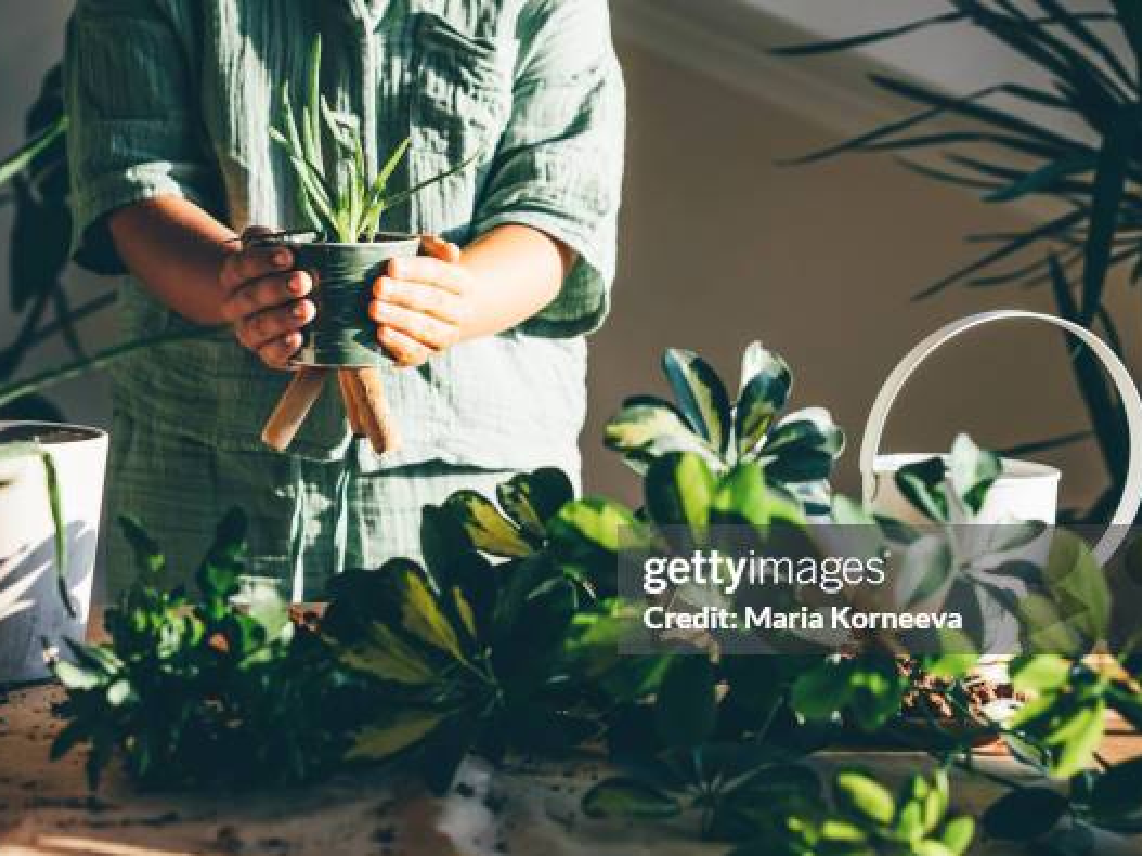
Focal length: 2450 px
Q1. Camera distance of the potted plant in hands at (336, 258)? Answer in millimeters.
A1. 1580 millimeters

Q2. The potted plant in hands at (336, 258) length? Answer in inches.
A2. 10 inches

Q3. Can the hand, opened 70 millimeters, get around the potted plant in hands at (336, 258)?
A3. no

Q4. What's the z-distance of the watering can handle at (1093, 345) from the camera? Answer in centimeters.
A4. 149 centimeters

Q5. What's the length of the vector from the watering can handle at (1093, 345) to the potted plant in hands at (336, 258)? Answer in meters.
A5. 0.48 meters

